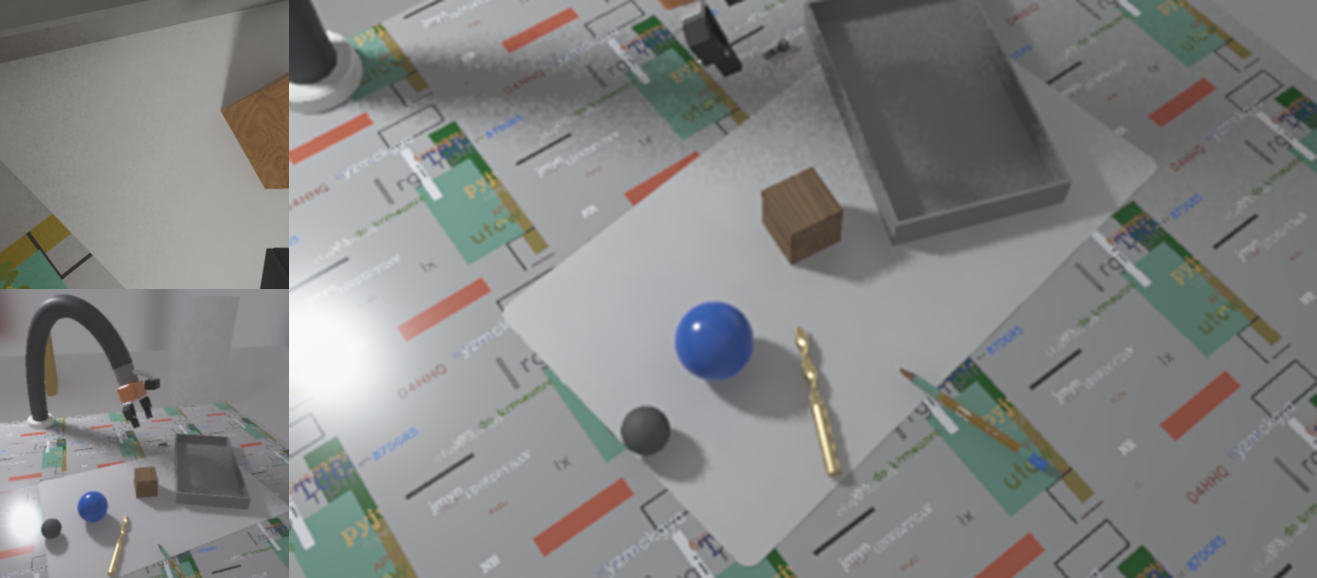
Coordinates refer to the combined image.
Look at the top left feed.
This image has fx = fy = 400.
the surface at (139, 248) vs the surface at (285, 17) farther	The surface at (285, 17).
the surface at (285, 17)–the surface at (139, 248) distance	16.7 cm.
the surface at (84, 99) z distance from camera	21.8 cm.
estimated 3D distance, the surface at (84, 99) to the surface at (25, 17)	5.4 cm.
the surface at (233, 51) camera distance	24.3 cm.
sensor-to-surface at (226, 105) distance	23.7 cm.
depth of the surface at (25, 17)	21.2 cm.
